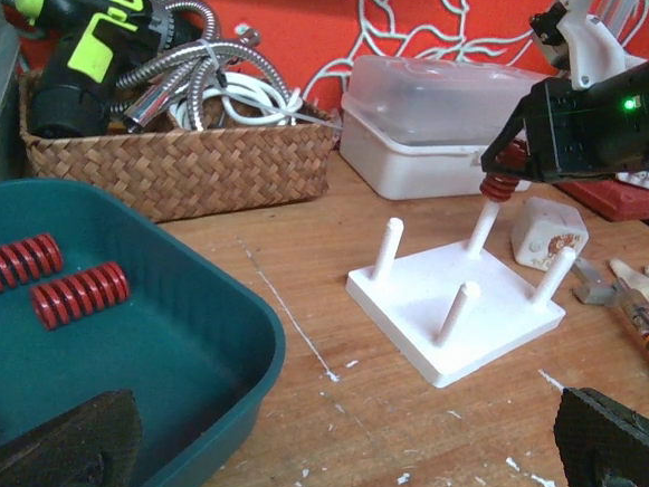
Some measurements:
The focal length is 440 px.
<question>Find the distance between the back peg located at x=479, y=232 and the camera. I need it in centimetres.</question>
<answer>About 40.7 cm.</answer>
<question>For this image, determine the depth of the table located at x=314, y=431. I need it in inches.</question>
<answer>About 10.2 in.</answer>
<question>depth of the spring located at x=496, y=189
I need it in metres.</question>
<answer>About 0.382 m.</answer>
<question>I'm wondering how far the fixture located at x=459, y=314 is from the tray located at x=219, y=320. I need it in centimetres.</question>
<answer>About 15.6 cm.</answer>
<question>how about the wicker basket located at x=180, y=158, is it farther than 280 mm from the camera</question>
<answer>Yes.</answer>
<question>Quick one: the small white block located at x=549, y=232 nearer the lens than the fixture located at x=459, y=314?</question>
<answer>No.</answer>
